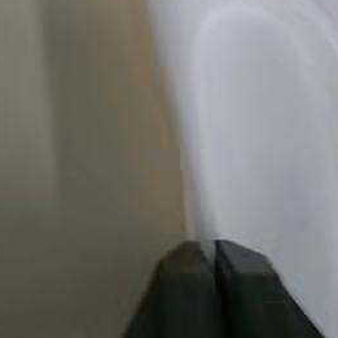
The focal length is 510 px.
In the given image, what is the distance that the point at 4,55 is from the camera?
0.360 feet

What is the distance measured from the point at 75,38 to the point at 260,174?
53 millimetres

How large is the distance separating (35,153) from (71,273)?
2.6 centimetres

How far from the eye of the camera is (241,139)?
0.123 m

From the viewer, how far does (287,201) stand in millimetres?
127

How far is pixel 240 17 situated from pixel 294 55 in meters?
0.020

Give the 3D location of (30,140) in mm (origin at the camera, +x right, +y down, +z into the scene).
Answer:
(-29, -6, 107)

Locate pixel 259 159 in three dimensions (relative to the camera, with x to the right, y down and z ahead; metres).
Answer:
(0.022, -0.002, 0.125)

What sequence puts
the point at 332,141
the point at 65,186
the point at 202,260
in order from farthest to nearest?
1. the point at 332,141
2. the point at 65,186
3. the point at 202,260

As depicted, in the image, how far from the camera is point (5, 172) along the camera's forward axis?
0.338ft

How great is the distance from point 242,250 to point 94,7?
2.65 inches

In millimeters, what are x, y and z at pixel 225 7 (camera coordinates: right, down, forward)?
(14, -40, 132)

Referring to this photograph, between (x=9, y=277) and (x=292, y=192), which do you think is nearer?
(x=9, y=277)

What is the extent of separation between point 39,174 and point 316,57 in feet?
0.286

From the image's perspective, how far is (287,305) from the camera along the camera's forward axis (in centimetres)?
7.1

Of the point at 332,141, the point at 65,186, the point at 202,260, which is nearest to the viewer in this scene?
the point at 202,260

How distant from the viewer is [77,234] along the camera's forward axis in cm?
10.6

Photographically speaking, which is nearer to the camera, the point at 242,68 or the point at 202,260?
the point at 202,260

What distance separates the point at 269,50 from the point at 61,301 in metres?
0.084

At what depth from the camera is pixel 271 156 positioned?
128mm

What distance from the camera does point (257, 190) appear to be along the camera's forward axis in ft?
0.399

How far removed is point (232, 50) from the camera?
0.424ft
